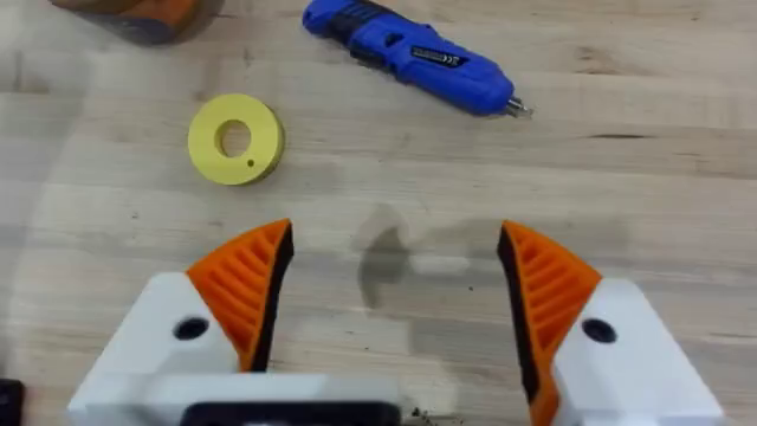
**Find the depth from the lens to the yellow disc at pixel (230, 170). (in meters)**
0.408 m.

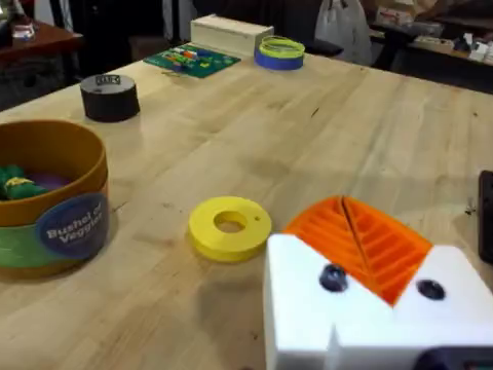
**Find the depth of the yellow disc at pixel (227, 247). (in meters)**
0.369 m.

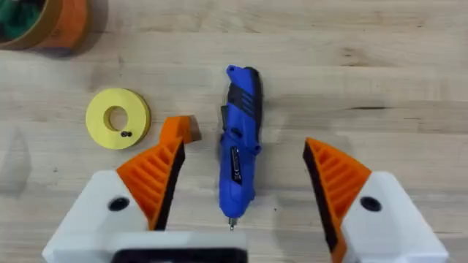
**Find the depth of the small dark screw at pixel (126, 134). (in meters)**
0.370 m.

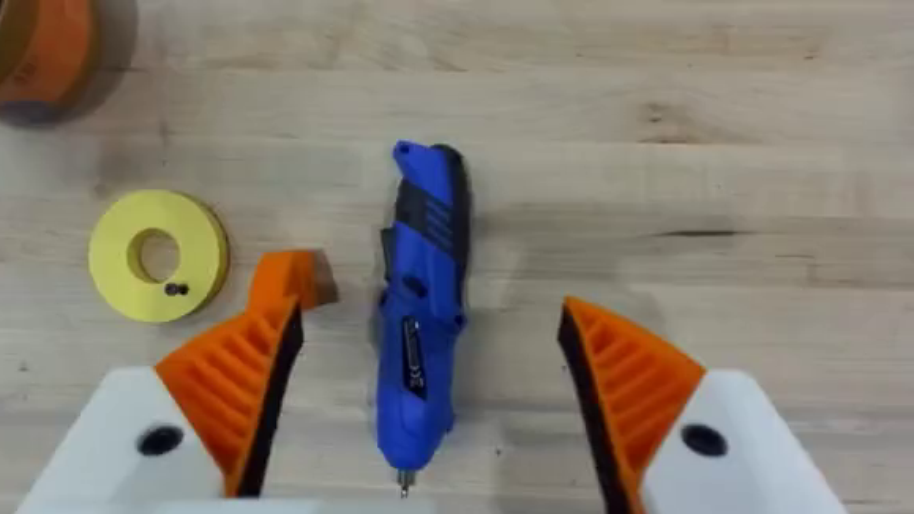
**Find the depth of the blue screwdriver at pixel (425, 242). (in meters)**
0.348 m.

